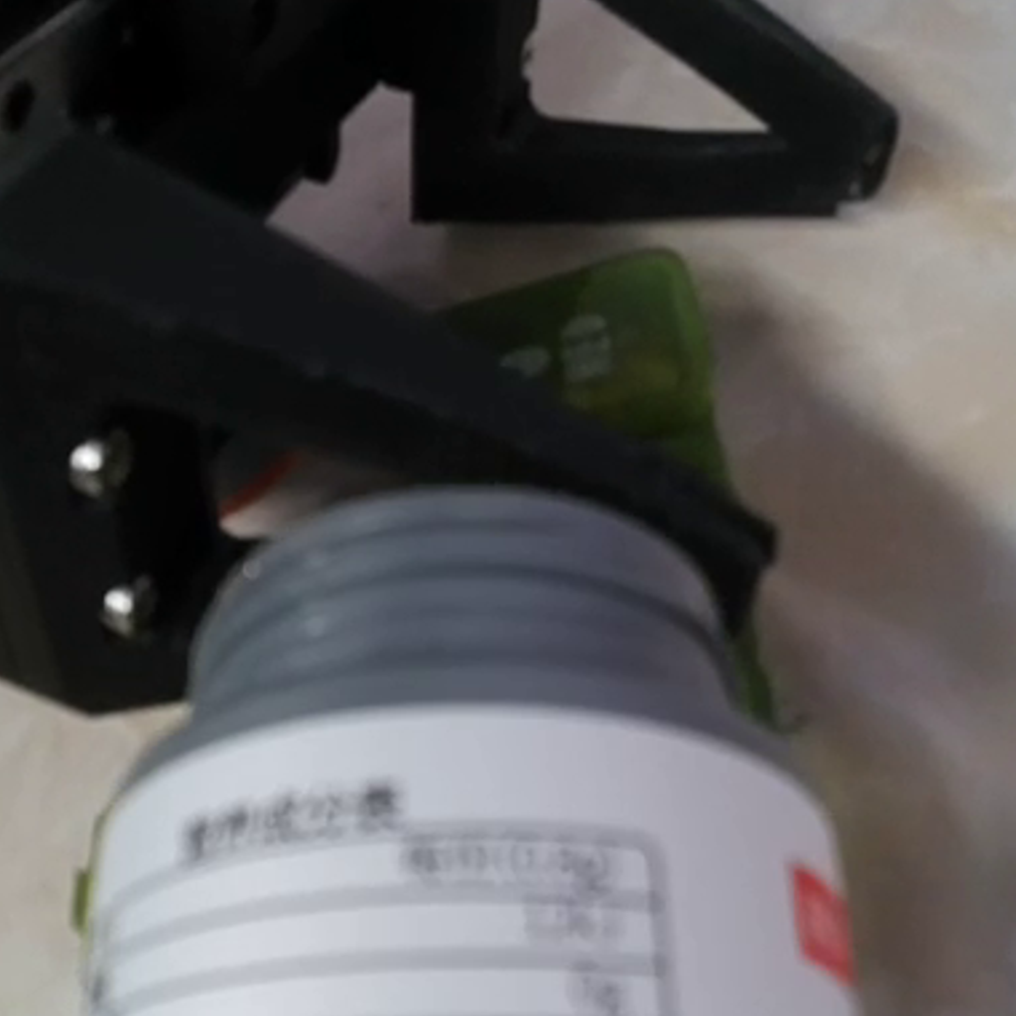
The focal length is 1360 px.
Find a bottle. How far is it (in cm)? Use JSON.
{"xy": [466, 907], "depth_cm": 6.6}
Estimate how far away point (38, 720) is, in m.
0.207
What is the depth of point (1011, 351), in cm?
17.4
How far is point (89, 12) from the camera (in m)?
0.145
